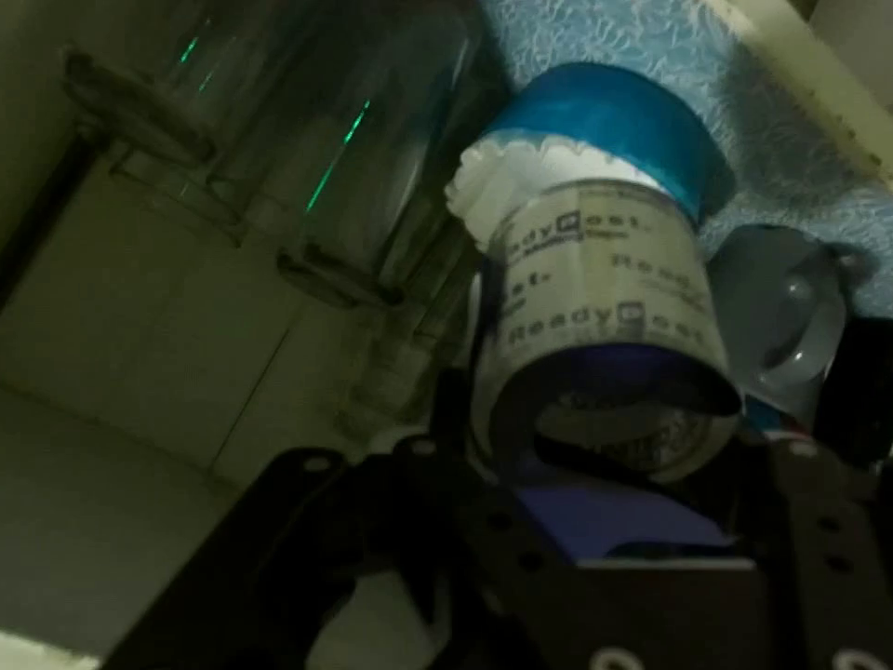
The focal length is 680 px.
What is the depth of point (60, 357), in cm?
43.5
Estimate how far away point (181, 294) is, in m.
0.457
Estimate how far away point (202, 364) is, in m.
0.462
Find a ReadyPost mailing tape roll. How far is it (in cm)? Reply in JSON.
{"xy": [605, 389], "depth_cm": 13.5}
